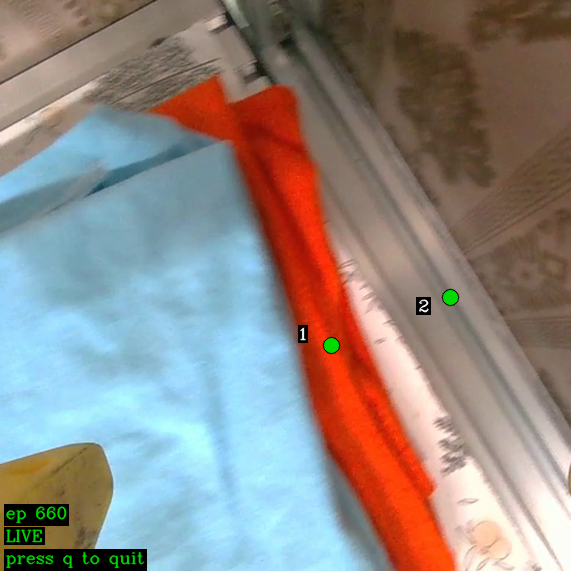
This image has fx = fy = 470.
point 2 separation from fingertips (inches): 5.7
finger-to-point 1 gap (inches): 2.7
